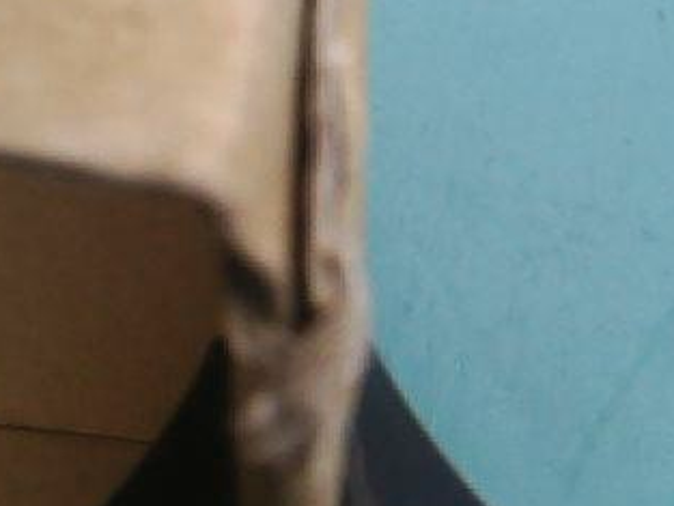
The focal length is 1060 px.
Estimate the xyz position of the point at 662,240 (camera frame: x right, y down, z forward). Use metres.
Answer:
(0.094, -0.004, 0.316)

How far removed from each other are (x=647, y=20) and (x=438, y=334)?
11.5 cm

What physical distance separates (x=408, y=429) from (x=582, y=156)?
0.767 ft

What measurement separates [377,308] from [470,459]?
48 millimetres

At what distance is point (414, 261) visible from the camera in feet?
1.022

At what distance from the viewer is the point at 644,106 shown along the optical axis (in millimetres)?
321

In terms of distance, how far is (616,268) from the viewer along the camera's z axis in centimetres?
31.4

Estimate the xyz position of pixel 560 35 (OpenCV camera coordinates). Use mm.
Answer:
(68, -66, 322)

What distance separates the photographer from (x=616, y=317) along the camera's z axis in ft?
1.025

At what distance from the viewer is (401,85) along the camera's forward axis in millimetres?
318

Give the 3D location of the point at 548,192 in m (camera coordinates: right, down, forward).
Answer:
(0.062, -0.018, 0.316)

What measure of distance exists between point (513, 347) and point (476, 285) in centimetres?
2.0

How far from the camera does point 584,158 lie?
318 mm

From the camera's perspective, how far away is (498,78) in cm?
32.0

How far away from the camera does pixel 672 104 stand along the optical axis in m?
0.321

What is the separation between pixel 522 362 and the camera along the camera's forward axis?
12.20 inches
